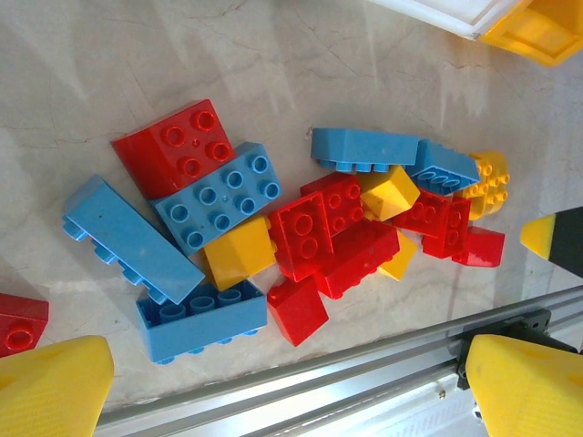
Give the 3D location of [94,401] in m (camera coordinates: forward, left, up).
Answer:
(0.086, 0.046, -0.044)

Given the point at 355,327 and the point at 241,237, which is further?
the point at 355,327

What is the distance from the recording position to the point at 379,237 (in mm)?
238

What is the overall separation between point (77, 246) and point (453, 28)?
259 mm

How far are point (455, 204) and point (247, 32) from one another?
0.675 ft

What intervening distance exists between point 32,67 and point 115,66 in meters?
0.03

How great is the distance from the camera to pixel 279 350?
25.3 centimetres

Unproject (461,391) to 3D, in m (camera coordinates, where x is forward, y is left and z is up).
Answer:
(0.420, -0.208, -0.205)

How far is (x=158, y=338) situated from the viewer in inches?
6.65

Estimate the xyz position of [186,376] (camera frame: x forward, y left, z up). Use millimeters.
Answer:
(218, 61, -96)

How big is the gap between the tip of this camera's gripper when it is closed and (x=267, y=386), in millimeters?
184

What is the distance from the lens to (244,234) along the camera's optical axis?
198mm

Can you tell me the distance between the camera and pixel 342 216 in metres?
0.23

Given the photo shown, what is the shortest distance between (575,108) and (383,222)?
33.0 centimetres

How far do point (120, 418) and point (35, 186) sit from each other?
13.7 cm

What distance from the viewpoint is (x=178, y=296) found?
168mm

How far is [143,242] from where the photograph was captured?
15.4 centimetres

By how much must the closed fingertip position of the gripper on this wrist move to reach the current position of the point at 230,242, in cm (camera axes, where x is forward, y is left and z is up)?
(10.2, 3.1, 2.3)

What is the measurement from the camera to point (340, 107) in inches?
9.16

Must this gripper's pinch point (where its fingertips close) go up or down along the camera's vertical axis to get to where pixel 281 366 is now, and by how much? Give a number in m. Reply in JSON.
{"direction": "down", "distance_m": 0.071}

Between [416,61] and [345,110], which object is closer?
[345,110]

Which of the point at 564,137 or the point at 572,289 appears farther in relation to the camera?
the point at 572,289

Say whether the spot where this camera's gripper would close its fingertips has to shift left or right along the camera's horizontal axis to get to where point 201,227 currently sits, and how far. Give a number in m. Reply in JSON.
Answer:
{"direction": "left", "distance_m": 0.043}

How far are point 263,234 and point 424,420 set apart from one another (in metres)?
0.32

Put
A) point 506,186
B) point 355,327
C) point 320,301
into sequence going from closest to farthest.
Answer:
1. point 320,301
2. point 355,327
3. point 506,186

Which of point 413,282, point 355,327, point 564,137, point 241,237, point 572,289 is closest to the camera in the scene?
point 241,237

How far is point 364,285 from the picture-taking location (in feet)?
0.94
